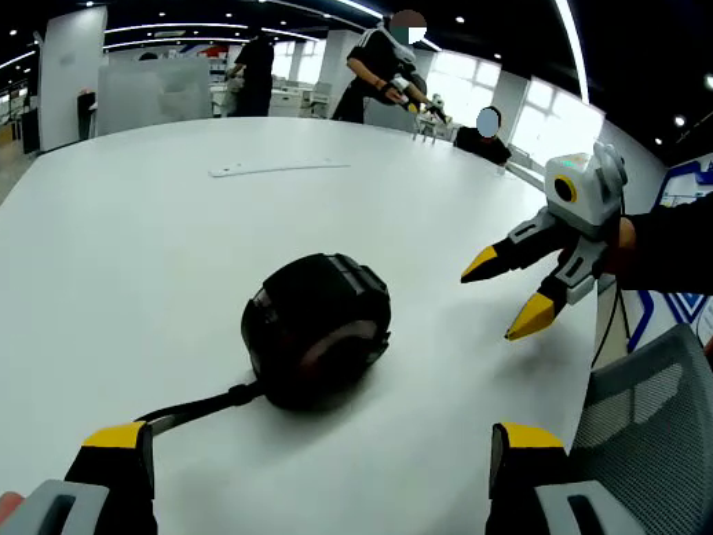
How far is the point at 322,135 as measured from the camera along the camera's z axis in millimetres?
864

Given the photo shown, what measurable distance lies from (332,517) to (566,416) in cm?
24.2

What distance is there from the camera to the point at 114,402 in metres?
0.123

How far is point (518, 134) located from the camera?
4197 mm

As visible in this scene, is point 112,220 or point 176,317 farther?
point 112,220

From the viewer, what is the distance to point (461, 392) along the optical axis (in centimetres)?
20.8

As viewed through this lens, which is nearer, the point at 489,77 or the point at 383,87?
the point at 383,87

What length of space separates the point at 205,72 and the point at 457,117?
17.260 ft

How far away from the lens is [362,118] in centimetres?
141.1

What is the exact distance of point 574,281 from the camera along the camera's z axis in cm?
19.9

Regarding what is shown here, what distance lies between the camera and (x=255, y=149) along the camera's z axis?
59.7 centimetres

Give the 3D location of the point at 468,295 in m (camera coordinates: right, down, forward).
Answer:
(0.133, 0.030, 0.326)

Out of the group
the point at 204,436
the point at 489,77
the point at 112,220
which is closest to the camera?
the point at 204,436

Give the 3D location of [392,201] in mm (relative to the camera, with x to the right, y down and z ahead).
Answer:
(65, -116, 502)

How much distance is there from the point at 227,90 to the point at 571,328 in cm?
313.4

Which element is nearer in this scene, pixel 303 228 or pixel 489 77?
pixel 303 228

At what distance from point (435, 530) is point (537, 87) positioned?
18.839 feet

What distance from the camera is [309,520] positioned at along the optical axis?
0.110 metres

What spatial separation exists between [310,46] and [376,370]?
6.739 metres

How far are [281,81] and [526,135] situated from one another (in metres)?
4.302

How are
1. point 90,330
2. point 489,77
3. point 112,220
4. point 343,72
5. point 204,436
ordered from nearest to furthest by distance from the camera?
point 204,436
point 90,330
point 112,220
point 489,77
point 343,72

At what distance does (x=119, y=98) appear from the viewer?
1.982 feet

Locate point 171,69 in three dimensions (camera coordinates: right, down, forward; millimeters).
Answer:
(-629, -736, 704)
